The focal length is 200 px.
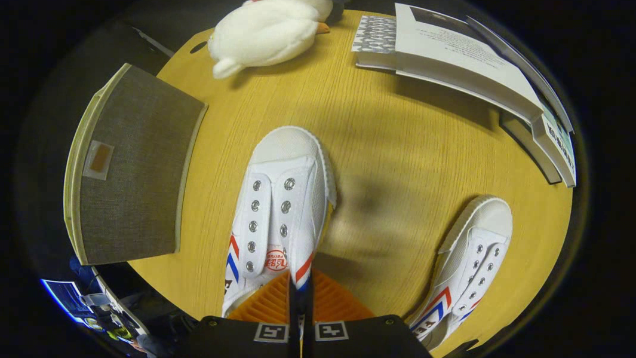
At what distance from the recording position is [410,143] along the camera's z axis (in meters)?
0.200

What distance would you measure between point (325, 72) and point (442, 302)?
13.21 inches

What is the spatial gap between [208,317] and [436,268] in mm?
203

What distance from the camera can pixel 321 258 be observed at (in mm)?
196

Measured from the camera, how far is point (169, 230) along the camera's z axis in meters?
0.213

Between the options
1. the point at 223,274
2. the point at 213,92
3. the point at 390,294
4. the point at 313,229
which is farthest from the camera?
the point at 213,92

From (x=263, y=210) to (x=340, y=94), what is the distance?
18.5cm

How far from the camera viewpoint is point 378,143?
8.13 inches

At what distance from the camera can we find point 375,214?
19.5 cm

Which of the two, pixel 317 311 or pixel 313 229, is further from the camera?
pixel 313 229

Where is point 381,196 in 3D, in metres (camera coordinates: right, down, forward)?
(0.067, 0.020, 0.197)

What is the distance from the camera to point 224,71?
209 millimetres

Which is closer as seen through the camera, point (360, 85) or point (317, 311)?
point (317, 311)

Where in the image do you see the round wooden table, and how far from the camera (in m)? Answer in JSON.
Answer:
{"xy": [391, 146], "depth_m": 0.204}

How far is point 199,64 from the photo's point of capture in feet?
1.015

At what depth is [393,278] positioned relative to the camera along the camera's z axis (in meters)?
0.179

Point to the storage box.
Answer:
[128, 164]

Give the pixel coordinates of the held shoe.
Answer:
(277, 211)

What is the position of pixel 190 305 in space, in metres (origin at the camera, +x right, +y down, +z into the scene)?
(-0.215, 0.244, 0.213)

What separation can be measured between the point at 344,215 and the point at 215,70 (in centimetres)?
27.7
